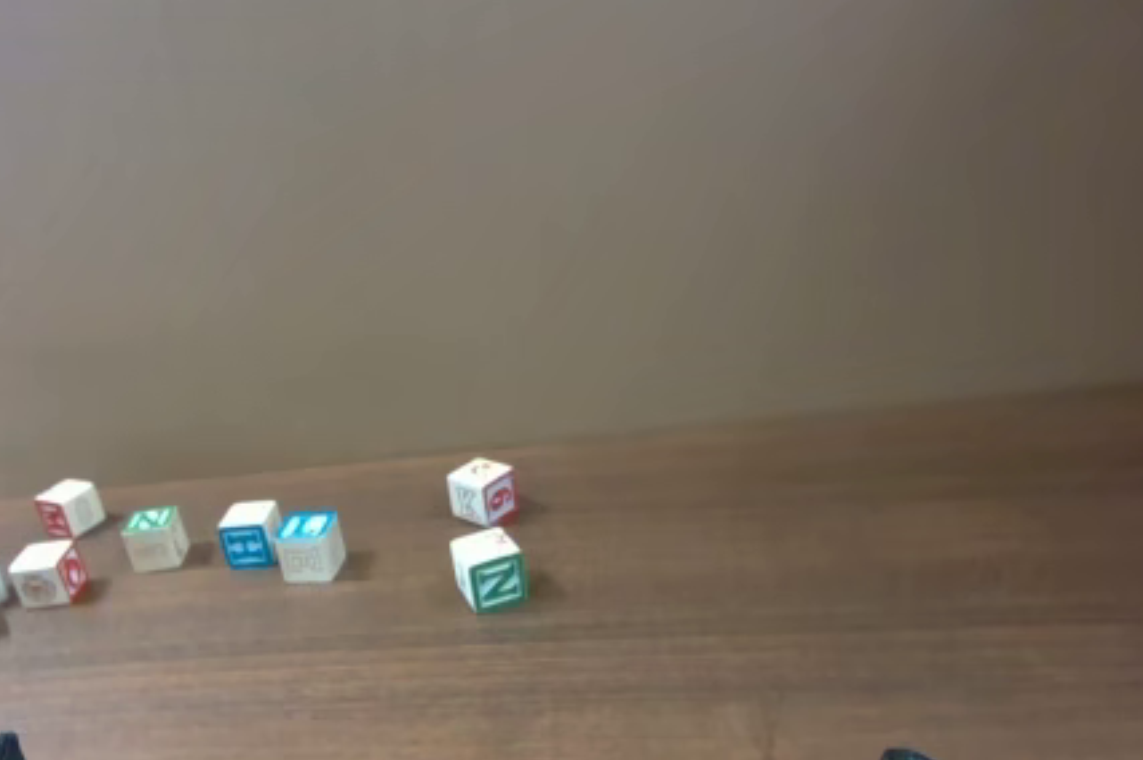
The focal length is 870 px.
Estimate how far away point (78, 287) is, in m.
0.63
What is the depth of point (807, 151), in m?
0.54
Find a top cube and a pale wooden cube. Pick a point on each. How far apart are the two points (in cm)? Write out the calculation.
Top cube: at (483, 483), depth: about 52.6 cm
Pale wooden cube: at (46, 571), depth: about 51.6 cm
Difference in the image plane: about 26.6 cm
Depth difference = 52.6 - 51.6 = 1.0 cm
Distance = sqrt(difference in the image plane^2 + depth difference^2) = sqrt(26.6^2 + 1.0^2) = 26.6 cm
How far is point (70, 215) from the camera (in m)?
0.60
